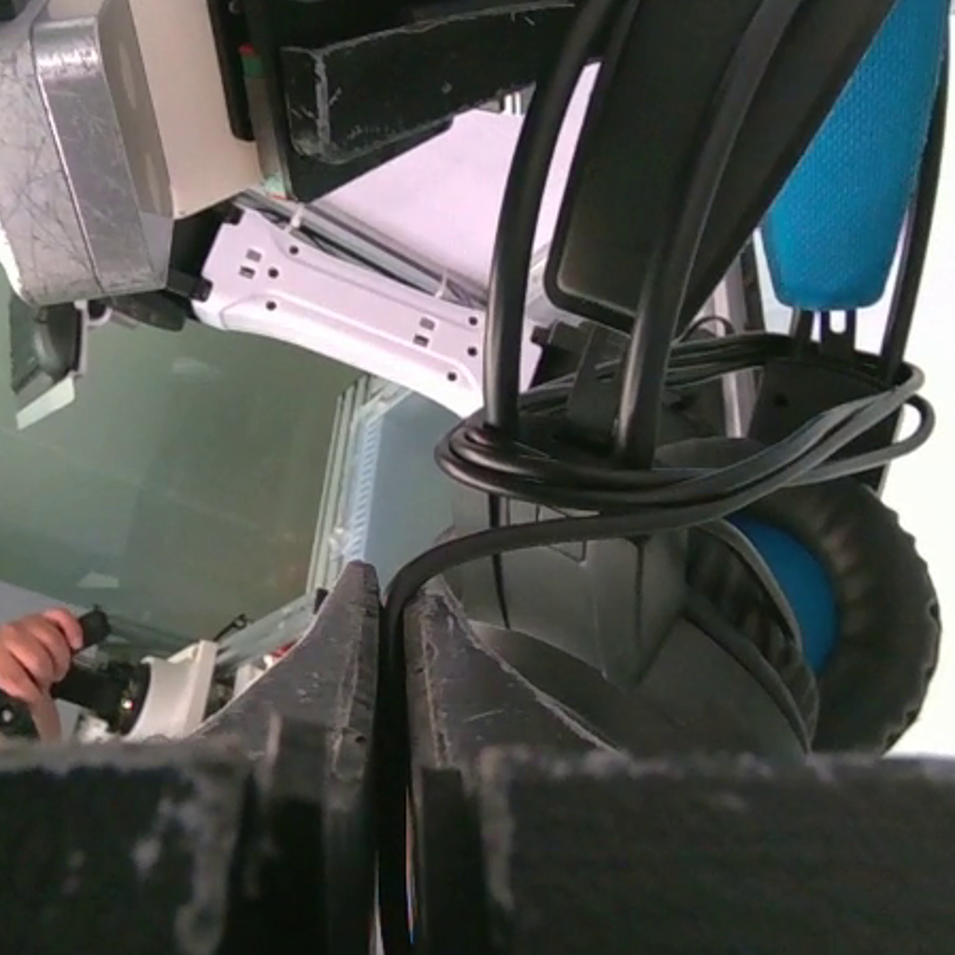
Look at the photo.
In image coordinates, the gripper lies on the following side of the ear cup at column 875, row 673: left.
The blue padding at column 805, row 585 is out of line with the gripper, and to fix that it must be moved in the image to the left.
